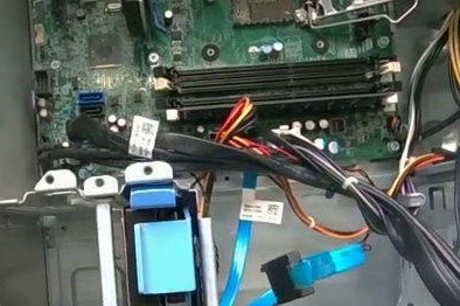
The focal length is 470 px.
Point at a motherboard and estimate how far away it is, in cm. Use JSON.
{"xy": [166, 22], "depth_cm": 30.9}
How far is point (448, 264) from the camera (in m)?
0.219
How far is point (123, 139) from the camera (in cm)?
24.3
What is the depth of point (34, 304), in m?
0.284
